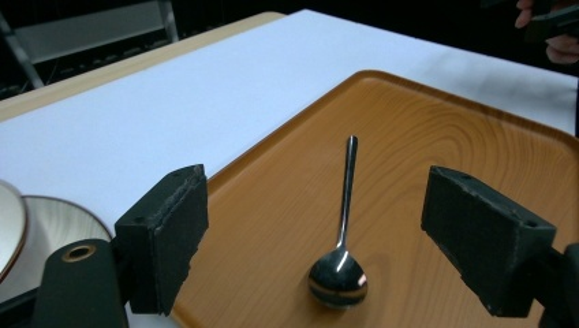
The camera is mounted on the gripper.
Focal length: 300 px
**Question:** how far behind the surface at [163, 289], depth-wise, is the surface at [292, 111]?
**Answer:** 28.7 cm

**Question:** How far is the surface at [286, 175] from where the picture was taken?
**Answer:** 27.0 cm

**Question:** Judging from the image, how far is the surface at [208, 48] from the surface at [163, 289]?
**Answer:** 47.2 cm

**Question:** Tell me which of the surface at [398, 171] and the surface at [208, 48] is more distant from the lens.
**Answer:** the surface at [208, 48]

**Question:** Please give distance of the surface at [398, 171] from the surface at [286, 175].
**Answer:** 10.6 cm

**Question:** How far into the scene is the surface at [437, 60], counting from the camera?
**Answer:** 48.2 cm

